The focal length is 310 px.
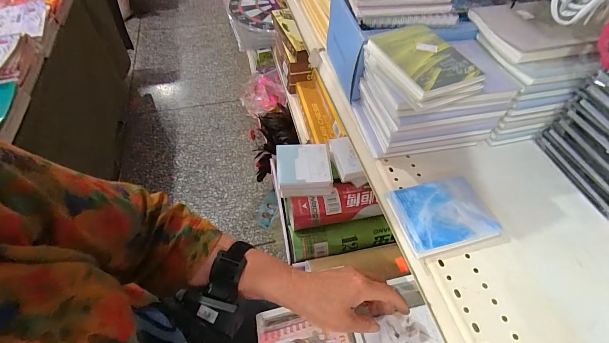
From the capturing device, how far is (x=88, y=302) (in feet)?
0.753

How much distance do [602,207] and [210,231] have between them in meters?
0.451

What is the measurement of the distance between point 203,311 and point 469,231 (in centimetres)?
30.1

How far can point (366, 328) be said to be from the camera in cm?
36.8

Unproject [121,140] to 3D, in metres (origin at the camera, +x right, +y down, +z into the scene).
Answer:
(-0.841, -0.144, 1.416)

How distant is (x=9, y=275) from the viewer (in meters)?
0.185

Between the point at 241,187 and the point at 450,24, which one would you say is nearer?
the point at 450,24

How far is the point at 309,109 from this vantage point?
72.0 cm

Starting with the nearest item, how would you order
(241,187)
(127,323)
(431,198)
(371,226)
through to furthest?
(127,323) < (431,198) < (371,226) < (241,187)

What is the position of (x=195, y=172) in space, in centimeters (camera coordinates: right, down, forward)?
(-46.3, 0.2, 131.4)

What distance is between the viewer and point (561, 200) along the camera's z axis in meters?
0.355

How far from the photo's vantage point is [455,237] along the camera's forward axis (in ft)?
1.031

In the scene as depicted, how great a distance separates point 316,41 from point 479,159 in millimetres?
331

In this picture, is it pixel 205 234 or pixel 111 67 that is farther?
pixel 111 67

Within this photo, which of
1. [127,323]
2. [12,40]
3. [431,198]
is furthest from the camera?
[12,40]

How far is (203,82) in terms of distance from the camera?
1.659 m

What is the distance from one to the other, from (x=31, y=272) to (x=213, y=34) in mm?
1902

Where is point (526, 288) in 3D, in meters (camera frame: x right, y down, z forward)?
(0.212, 0.111, 0.295)

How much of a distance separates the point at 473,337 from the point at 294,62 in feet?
2.039

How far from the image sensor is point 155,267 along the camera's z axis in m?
0.346

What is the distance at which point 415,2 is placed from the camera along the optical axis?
1.166 feet

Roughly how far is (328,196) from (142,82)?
5.067 feet

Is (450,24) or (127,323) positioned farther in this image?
(450,24)
